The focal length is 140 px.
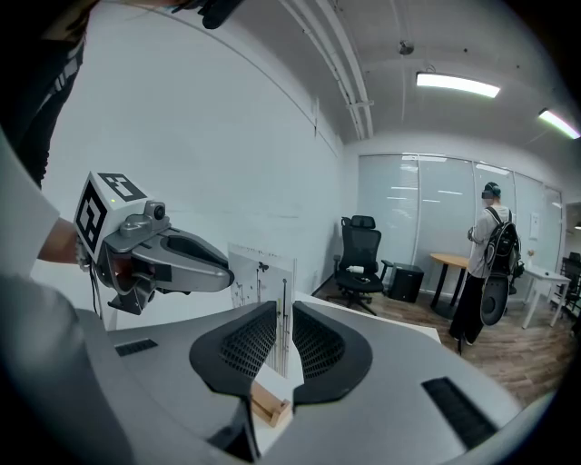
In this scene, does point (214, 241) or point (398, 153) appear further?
point (398, 153)

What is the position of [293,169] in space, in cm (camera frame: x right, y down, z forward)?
(3.1, -52.7, 106.6)

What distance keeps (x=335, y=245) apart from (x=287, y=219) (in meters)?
1.407

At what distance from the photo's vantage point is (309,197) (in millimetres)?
1319

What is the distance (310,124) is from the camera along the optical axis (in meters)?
1.211

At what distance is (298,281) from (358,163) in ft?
7.184

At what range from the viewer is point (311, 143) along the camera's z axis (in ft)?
4.120

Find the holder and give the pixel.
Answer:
(270, 403)

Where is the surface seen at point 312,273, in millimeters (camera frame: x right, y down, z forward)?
(274, 484, 1607)

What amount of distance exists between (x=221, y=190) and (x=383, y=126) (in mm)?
2833

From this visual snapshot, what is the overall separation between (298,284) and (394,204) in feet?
6.400

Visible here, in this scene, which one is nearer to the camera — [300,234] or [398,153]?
[300,234]

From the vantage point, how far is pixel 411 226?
174.8 centimetres

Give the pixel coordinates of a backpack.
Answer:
[502,245]

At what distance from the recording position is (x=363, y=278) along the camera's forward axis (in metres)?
1.373

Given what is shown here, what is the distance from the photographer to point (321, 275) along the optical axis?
1865 mm

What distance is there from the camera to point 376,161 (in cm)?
196.0

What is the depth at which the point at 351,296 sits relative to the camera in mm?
1475

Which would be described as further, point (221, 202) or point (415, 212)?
point (415, 212)
